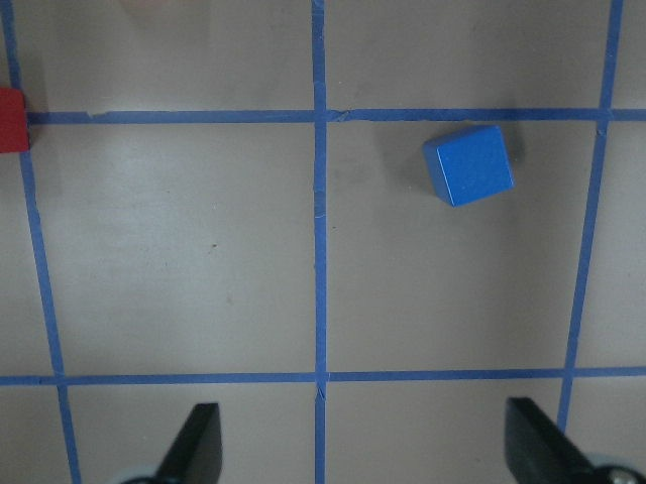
Getting the fingertips onto the blue block at (467, 160) requires moving 94 millimetres to the right, 97 millimetres up and 201 millimetres forward.
Along the camera's viewing axis, the red block at (14, 138) is 372 millimetres out.
I need to move sideways to line up with the red block at (14, 138), and the move is 260 millimetres to the left.
In the end effector frame, the vertical misalignment between the approach axis and the red block at (14, 138) is 116 millimetres up.
